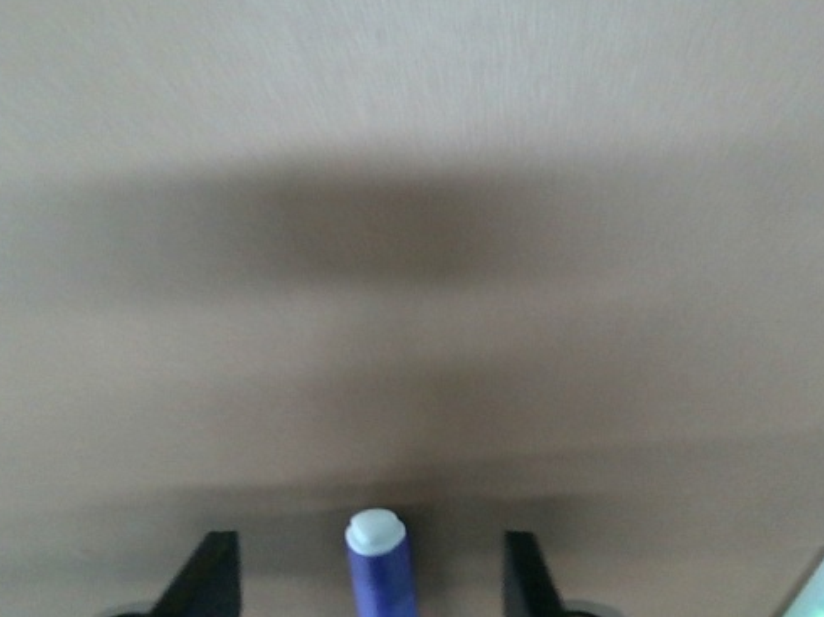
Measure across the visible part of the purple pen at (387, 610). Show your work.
Real span ~ 1.6 cm
Endpoints: (358, 614), (418, 607)
Span in pixels = sqrt((418 - 358)**2 + (614 - 607)**2) = 60 px
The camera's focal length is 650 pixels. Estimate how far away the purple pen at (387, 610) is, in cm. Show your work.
Depth = focal length * real span / span in pixels = 650 * 1.6 / 60 = 17.3 cm
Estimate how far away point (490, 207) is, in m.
0.151
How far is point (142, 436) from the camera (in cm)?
16.8
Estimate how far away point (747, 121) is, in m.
0.145
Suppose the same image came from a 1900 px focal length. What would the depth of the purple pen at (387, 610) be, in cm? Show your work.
Depth = focal length * real span / span in pixels = 1900 * 1.6 / 60 = 50.7 cm
